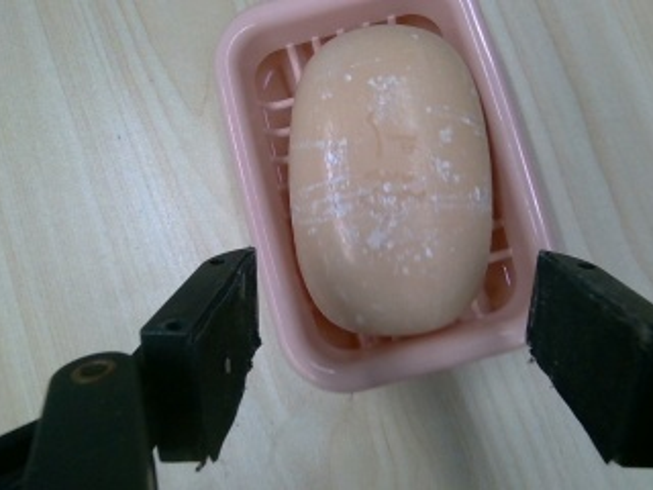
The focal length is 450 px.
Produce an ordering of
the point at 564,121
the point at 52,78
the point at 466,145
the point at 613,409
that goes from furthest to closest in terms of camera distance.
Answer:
the point at 52,78 > the point at 564,121 > the point at 466,145 > the point at 613,409

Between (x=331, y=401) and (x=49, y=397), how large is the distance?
110 mm

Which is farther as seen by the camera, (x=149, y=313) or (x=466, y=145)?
(x=149, y=313)

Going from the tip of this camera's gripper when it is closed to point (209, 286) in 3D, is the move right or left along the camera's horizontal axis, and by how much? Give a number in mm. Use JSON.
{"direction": "left", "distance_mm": 36}

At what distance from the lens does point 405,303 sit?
0.119 m

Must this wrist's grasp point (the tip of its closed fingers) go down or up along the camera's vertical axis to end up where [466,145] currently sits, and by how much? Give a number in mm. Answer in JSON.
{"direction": "up", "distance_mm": 34}

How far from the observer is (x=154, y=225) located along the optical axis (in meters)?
0.170

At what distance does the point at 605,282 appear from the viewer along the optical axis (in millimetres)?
77

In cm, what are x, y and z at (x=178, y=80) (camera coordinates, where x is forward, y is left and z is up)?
(17.5, 5.7, 6.4)

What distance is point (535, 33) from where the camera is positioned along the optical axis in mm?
161

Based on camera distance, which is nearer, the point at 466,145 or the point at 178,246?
the point at 466,145

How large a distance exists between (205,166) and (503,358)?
130mm

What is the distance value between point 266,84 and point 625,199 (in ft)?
0.434

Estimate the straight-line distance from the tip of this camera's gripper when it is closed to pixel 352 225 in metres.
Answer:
0.016

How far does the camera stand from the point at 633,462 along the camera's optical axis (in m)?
0.067

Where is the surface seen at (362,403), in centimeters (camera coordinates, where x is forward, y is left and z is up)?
(15.7, -1.3, -5.6)

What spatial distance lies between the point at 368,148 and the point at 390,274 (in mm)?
35

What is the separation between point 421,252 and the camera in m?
0.116

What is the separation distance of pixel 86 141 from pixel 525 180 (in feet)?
0.526

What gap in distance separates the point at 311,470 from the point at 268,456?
0.016 meters

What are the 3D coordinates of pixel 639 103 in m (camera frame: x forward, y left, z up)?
(0.155, -0.115, 0.052)

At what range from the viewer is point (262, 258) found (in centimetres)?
13.2

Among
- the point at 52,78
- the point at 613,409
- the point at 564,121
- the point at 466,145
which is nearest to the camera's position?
the point at 613,409

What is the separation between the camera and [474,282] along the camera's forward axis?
0.397ft

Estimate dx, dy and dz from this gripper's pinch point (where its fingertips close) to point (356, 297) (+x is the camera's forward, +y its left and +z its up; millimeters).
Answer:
(9, 7, -8)

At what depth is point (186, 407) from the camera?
0.070 meters
